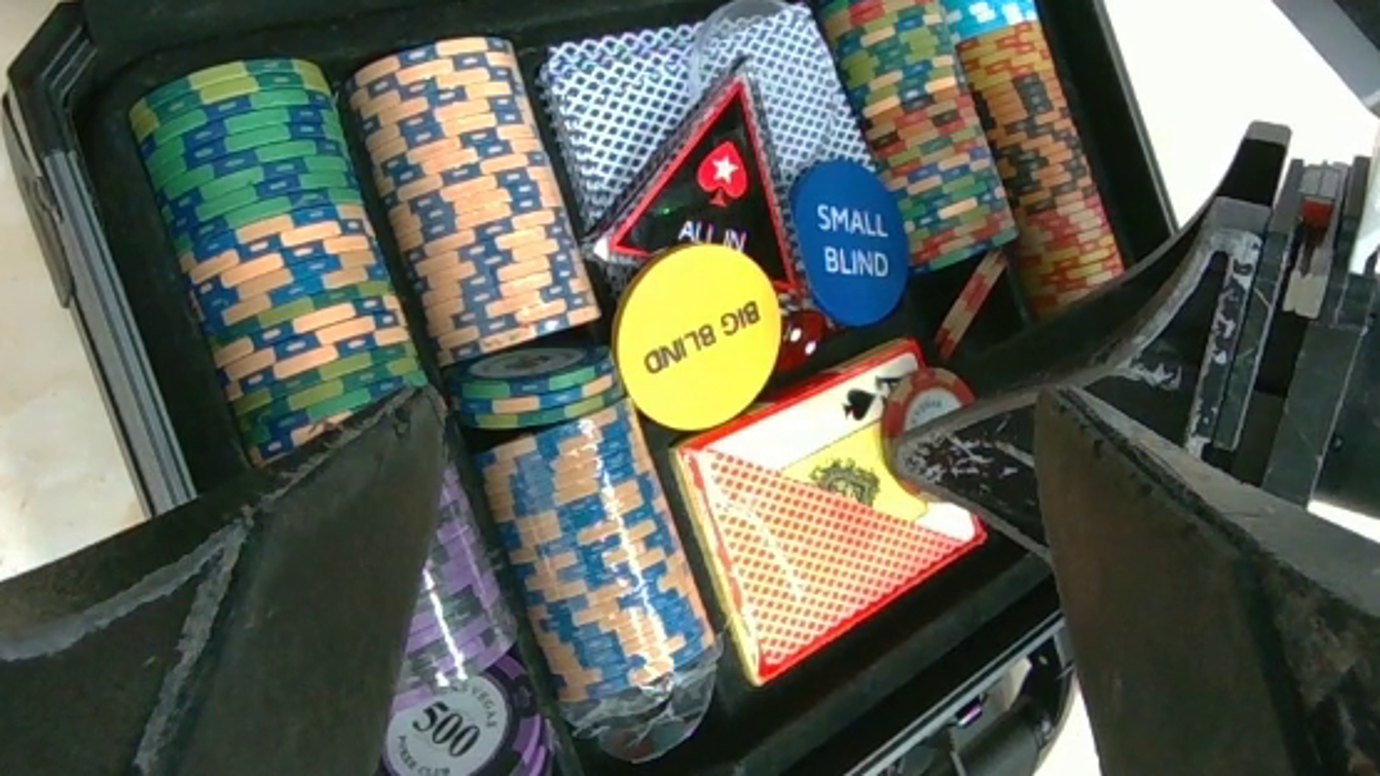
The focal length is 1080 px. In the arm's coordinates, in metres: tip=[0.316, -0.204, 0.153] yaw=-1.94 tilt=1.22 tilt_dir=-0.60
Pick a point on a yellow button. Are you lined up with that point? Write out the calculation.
Yellow button: pixel (699, 324)
Where the gripper would land, going straight down: (483, 475)
Offset right in the picture ≈ 0.054 m
Offset up in the picture ≈ 0.040 m
Picture right, in the arm's axes = (cos(yaw), sin(yaw)) = (cos(-1.94), sin(-1.94)) = (-0.361, -0.933)
Picture up, in the arm's axes = (-sin(yaw), cos(yaw)) = (0.933, -0.361)
Move = offset right × picture right + offset up × picture up = 0.054 × (-0.361, -0.933) + 0.040 × (0.933, -0.361) = (0.018, -0.065) m
Goal = tip + move = (0.316, -0.204) + (0.018, -0.065) = (0.334, -0.269) m
Distance to move = √(0.018² + (-0.065)²) = 0.067 m
Lined up (within 0.02 m)? 0.067 ≥ 0.02, so no
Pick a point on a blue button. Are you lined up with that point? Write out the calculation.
Blue button: pixel (846, 215)
Where the gripper would land, going straight down: (483, 475)
Offset right in the picture ≈ 0.104 m
Offset up in the picture ≈ 0.080 m
Picture right, in the arm's axes = (cos(yaw), sin(yaw)) = (cos(-1.94), sin(-1.94)) = (-0.361, -0.933)
Picture up, in the arm's axes = (-sin(yaw), cos(yaw)) = (0.933, -0.361)
Move = offset right × picture right + offset up × picture up = 0.104 × (-0.361, -0.933) + 0.080 × (0.933, -0.361) = (0.037, -0.126) m
Goal = tip + move = (0.316, -0.204) + (0.037, -0.126) = (0.353, -0.330) m
Distance to move = √(0.037² + (-0.126)²) = 0.131 m
Lined up (within 0.02 m)? 0.131 ≥ 0.02, so no
